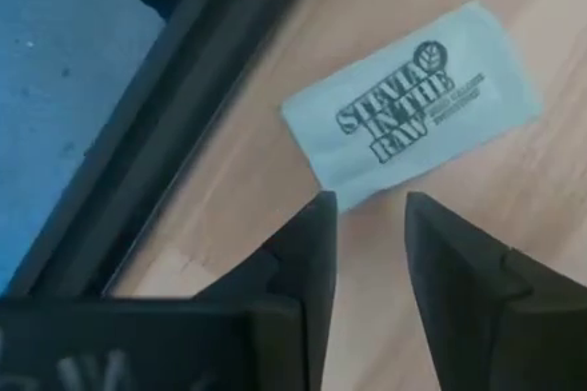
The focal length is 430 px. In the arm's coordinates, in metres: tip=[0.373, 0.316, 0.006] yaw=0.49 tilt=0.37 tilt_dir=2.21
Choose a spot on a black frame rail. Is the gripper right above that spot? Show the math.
Black frame rail: at (168, 84)
Spot straight below the gripper: (366, 213)
Gap right in the picture ~ -0.055 m
Gap up in the picture ~ 0.036 m
Picture right, in the arm's axes = (cos(yaw), sin(yaw)) = (cos(0.49), sin(0.49)) = (0.882, 0.471)
Picture up, in the arm's axes = (-sin(yaw), cos(yaw)) = (-0.471, 0.882)
Move = gap right * picture right + gap up * picture up = -0.055 * (0.882, 0.471) + 0.036 * (-0.471, 0.882) = (-0.065, 0.006) m
Goal = tip + move = (0.373, 0.316) + (-0.065, 0.006) = (0.308, 0.322) m
Length of the move = sqrt((-0.065)**2 + 0.006**2) = 0.065 m
Lined up (within 0.02 m)? 0.065 >= 0.02, so no
